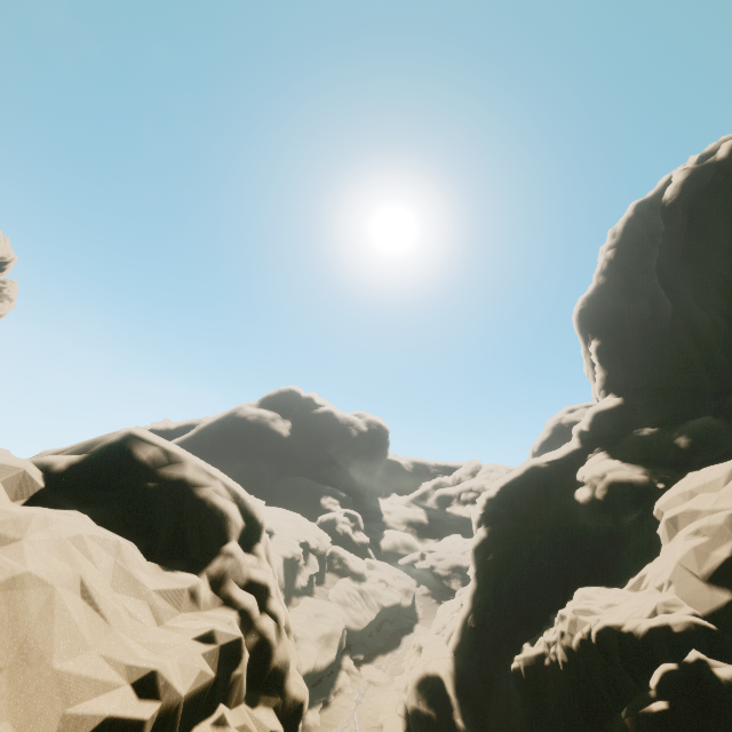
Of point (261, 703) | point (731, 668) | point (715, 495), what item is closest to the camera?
point (261, 703)

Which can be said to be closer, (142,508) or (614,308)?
(142,508)

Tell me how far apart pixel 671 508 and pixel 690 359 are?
47.1 ft

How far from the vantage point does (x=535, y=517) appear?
2636 centimetres

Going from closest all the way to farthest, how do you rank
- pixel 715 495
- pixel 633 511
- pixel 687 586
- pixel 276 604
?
pixel 276 604 < pixel 687 586 < pixel 715 495 < pixel 633 511

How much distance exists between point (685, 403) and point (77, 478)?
33.0 metres

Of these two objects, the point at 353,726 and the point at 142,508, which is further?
the point at 353,726

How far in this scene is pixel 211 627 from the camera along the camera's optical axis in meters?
4.69

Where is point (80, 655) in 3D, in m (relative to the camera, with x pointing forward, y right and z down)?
(3.15, -2.45, 2.49)

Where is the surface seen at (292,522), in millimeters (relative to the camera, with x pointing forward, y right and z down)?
(43156, -8699, 18409)

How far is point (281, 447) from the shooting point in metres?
75.7

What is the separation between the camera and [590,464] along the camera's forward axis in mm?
24734

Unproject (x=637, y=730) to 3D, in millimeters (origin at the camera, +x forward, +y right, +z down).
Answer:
(12453, 9243, 12395)

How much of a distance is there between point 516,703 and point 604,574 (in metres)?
8.44

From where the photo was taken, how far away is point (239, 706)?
16.6 ft

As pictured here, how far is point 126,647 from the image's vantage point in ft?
11.7

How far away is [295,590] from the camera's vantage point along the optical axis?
3594 cm

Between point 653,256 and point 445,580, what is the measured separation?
50.3m

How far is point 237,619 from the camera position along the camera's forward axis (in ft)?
19.0

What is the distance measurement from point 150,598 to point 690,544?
19928mm

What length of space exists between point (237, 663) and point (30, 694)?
9.97 ft

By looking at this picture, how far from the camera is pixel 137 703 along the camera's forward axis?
3.19m

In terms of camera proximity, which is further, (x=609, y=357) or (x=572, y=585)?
(x=609, y=357)
